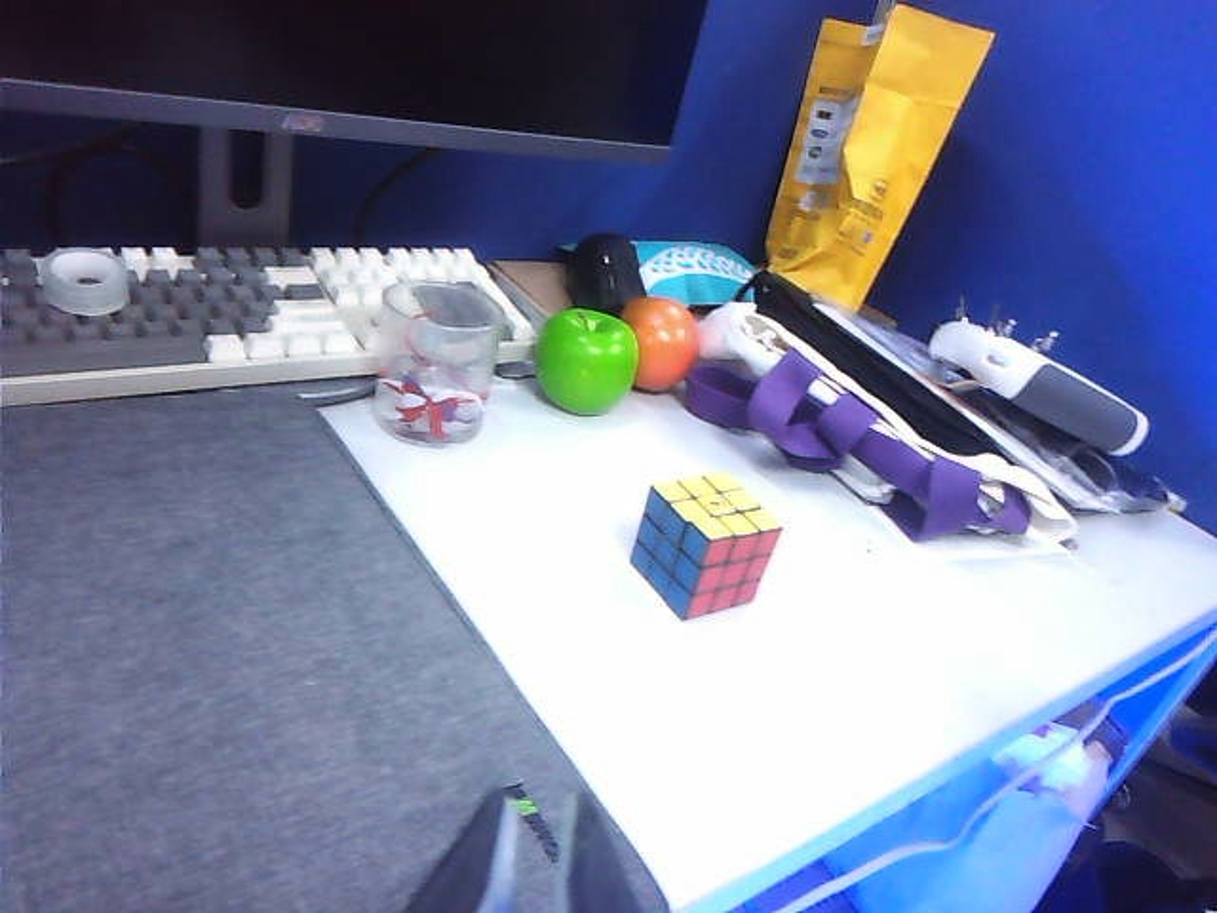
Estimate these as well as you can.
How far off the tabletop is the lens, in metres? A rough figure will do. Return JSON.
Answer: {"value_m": 0.31}
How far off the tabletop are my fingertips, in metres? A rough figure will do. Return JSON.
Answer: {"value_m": 0.23}
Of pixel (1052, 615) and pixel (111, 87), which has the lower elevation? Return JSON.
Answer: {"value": "pixel (1052, 615)"}
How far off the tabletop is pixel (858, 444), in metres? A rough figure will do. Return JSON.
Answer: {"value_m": 0.04}
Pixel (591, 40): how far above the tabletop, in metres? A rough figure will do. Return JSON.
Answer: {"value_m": 0.25}
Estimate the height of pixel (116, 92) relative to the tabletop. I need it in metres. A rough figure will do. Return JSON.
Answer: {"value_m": 0.18}
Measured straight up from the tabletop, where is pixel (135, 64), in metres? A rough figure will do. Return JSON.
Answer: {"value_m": 0.19}
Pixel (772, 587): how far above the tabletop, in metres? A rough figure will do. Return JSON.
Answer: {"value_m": 0.00}
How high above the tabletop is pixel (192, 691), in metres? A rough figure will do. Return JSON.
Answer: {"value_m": 0.02}
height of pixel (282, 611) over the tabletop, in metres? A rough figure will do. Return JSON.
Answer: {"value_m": 0.02}
